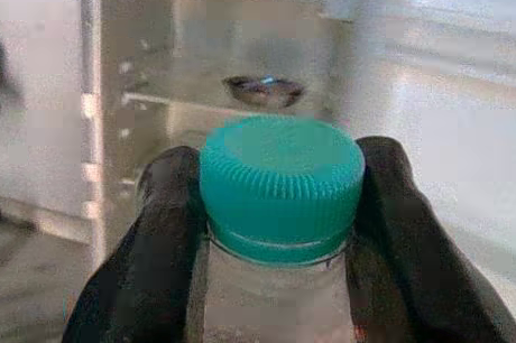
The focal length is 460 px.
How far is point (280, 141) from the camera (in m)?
0.08
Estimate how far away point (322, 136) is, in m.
0.09
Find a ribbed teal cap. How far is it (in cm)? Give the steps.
Pixel: (280, 177)
Endpoints: (201, 189), (360, 189)
Apparent size = 360 - 201 = 159 px
Real size: about 2.7 cm
Depth = focal length * real size / apparent size = 460 * 2.7 / 159 = 7.8 cm
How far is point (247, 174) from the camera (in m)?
0.07
